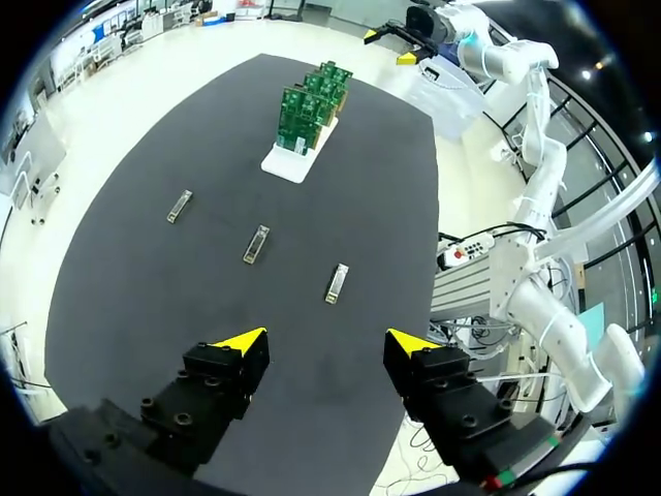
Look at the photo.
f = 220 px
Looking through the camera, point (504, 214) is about 201 centimetres away.
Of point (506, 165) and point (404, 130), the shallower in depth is point (404, 130).
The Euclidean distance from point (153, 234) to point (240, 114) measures 32 centimetres.
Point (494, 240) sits 54 centimetres from the camera.
